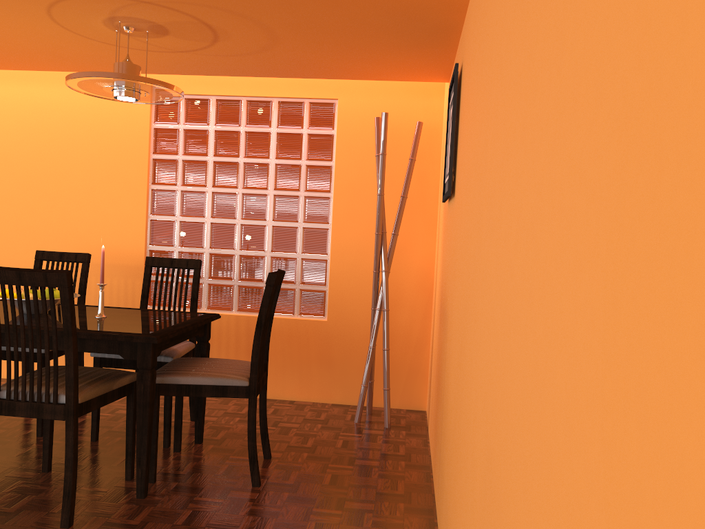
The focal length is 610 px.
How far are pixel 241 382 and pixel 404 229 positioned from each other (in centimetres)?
148

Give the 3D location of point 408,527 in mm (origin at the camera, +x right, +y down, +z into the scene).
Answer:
(185, 868, 2012)

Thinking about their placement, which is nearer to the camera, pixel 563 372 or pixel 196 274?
pixel 563 372

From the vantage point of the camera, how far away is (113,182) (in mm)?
3543

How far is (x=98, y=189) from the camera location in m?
3.55

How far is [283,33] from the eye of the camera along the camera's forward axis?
2.34 m

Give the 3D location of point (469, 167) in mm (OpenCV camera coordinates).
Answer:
(312, -260, 1630)

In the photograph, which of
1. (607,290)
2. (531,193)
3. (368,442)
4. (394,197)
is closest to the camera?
(607,290)

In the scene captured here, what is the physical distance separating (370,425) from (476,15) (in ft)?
6.87

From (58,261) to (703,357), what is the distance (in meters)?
3.24

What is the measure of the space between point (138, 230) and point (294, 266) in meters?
0.93

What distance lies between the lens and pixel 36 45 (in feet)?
8.76

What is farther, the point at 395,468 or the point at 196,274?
the point at 196,274

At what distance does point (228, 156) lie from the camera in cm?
349

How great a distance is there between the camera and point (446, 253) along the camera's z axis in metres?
2.40

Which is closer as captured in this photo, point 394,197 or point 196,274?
point 196,274

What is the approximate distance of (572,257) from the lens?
55cm

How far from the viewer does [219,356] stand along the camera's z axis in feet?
11.6

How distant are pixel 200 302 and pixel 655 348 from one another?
3.35 m

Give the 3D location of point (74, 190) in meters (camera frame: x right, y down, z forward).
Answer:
(-1.62, -0.43, 3.57)

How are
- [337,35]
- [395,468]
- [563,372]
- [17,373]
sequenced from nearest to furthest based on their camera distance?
[563,372] → [17,373] → [337,35] → [395,468]

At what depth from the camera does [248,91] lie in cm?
345

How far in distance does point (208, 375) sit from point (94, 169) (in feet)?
6.17
